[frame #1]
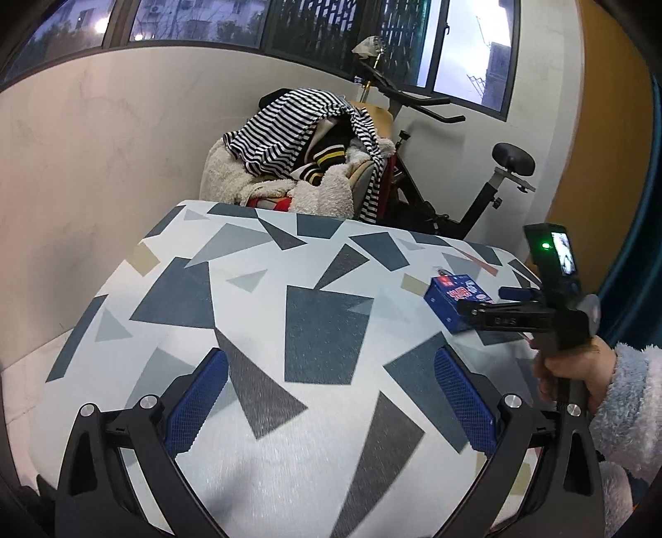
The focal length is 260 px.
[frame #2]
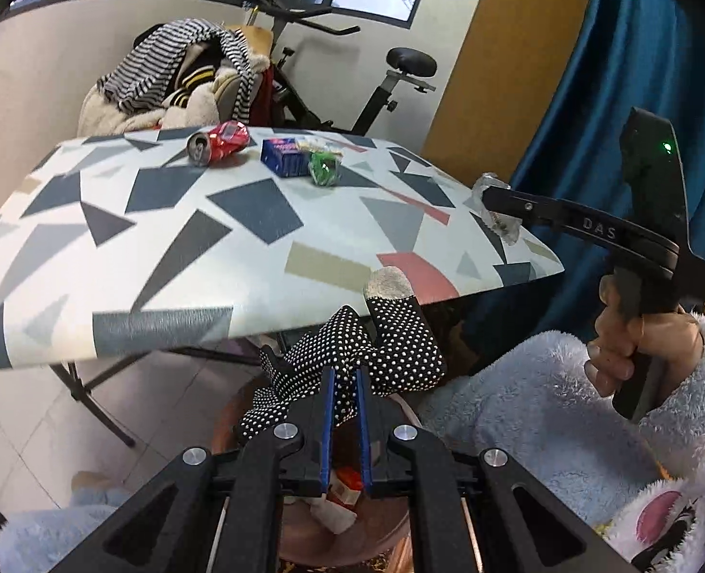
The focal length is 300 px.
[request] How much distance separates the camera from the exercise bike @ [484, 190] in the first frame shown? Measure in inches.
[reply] 35.0 inches
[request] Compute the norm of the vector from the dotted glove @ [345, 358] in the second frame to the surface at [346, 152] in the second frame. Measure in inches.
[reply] 21.7 inches
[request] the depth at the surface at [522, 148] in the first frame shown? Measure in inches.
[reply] 34.5 inches
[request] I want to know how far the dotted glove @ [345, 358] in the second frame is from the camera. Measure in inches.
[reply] 5.6 inches
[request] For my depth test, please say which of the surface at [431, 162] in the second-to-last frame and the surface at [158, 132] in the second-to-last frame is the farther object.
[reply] the surface at [431, 162] in the second-to-last frame
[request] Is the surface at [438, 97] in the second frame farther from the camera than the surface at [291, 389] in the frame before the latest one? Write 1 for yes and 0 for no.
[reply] 1
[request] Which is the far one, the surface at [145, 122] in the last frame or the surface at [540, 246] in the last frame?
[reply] the surface at [145, 122] in the last frame
